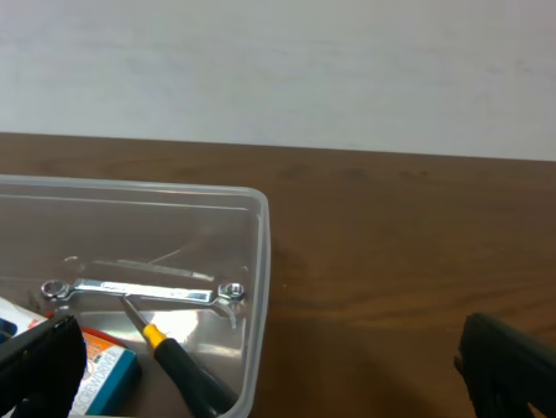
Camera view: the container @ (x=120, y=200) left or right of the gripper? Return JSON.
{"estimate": "left"}
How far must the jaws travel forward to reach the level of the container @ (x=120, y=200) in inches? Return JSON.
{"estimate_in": 7.9}
